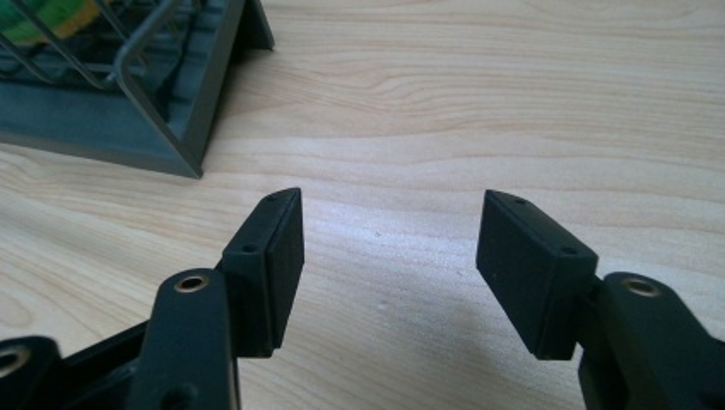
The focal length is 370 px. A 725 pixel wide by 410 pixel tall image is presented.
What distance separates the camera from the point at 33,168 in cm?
19.2

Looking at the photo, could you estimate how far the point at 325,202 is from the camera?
15.6 cm

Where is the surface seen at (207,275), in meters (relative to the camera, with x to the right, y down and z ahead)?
(-0.028, 0.013, 0.068)

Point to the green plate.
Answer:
[47, 19]

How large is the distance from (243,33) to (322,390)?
7.38 inches

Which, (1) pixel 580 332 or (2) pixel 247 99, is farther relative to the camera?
(2) pixel 247 99

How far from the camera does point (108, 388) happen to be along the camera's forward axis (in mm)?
59

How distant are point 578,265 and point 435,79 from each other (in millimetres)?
136

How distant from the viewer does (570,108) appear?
0.537ft

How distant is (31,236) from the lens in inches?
6.68

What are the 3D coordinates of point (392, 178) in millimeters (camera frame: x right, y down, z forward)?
(13, -11, 158)

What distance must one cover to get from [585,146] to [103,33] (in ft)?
0.690

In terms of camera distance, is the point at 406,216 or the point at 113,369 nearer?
the point at 113,369

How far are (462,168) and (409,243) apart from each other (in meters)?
0.041

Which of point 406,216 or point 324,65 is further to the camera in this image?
point 324,65

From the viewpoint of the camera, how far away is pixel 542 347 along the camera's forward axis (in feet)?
0.247

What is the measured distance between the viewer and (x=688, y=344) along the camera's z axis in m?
0.053

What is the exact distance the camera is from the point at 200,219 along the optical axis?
0.160 m
